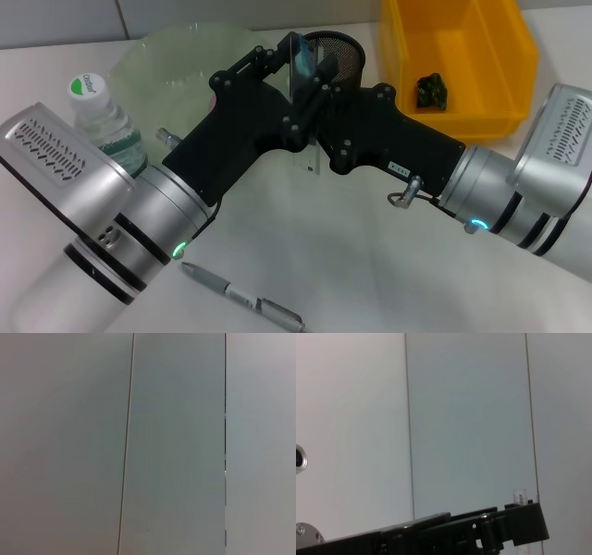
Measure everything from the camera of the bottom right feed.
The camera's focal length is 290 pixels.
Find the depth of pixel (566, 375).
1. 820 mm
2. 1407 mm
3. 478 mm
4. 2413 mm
3

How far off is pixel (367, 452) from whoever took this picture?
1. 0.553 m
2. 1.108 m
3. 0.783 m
3

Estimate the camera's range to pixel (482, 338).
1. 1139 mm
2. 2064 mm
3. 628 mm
3

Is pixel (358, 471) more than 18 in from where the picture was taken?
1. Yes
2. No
1

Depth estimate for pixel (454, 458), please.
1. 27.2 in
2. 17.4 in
1

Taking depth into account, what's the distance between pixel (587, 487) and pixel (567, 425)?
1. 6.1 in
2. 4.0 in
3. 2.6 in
2

